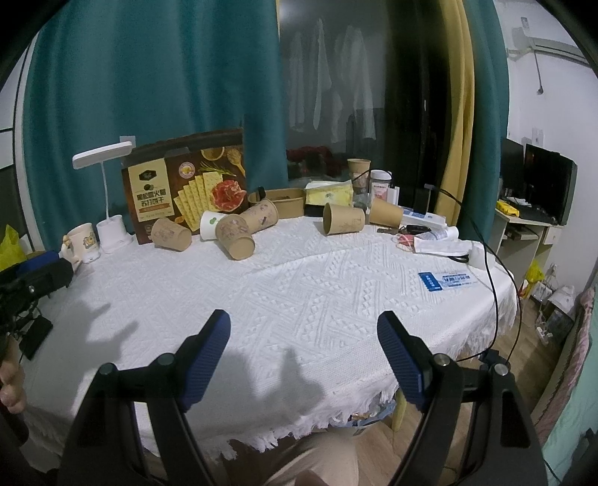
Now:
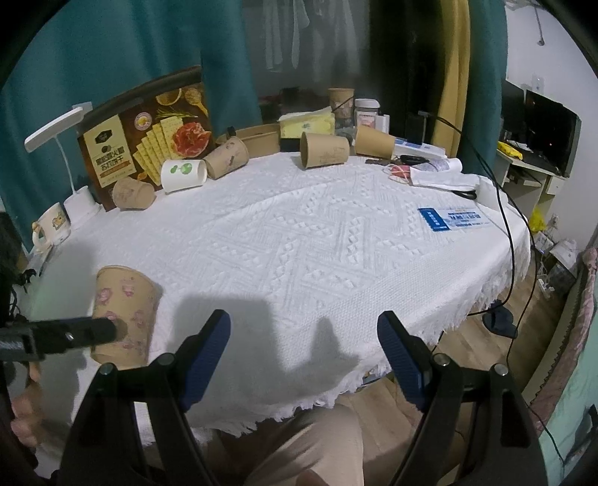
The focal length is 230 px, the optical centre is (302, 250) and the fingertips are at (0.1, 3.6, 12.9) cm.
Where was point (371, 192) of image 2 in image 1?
[381, 260]
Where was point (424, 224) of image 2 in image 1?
[422, 286]
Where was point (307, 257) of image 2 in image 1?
[332, 309]
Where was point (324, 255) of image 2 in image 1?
[345, 309]
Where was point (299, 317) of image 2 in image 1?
[327, 352]
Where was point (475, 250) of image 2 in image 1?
[463, 305]
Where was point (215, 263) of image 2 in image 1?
[259, 308]
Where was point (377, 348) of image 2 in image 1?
[385, 375]
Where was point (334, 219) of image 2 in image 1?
[352, 281]
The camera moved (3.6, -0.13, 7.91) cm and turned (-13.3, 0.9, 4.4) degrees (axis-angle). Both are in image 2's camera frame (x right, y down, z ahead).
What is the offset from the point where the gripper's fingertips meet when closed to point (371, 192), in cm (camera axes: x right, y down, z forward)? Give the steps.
In image 1: (381, 260)
Lens distortion: small
With the camera's turn undone = (381, 260) rotated by (13.3, -0.9, -4.4) degrees = (377, 200)
Parallax in y = 200 − 192 = 8 px, too small to triangulate
Depth by eye ≈ 34.0 cm
Right of the camera ≈ 10.8 cm
Down from the camera ≈ -9.0 cm
From the fingertips = (right, down, depth) − fingertips = (10.8, -9.0, 34.0) − (0.1, 3.6, 12.9) = (10.7, -12.6, 21.1) cm
Between the fingers? no
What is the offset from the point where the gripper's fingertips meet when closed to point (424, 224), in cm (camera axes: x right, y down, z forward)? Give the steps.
In image 1: (422, 286)
Lens distortion: too large to triangulate
Depth by eye ≈ 27.3 cm
Right of the camera ≈ 16.3 cm
Down from the camera ≈ -3.4 cm
From the fingertips = (right, down, depth) − fingertips = (16.3, -3.4, 27.3) − (0.1, 3.6, 12.9) = (16.2, -7.0, 14.4) cm
Between the fingers? no
